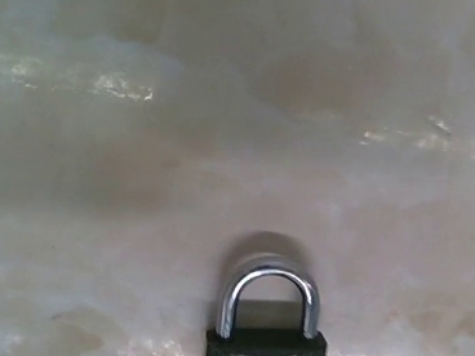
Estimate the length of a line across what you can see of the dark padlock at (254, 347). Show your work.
True size ≈ 3.1 cm
Edges: (207, 345), (326, 352)
Size in pixels = √((326 - 207)² + (352 - 345)²) = 119 px
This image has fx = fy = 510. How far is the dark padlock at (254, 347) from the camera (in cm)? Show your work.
Depth = focal length · true size / size in pixels = 510 · 3.1 / 119 = 13.3 cm
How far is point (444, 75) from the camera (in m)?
0.13
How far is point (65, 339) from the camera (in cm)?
13.2
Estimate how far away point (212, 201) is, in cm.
12.9
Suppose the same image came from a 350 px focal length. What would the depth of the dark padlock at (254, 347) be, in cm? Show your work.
Depth = focal length · true size / size in pixels = 350 · 3.1 / 119 = 9.1 cm
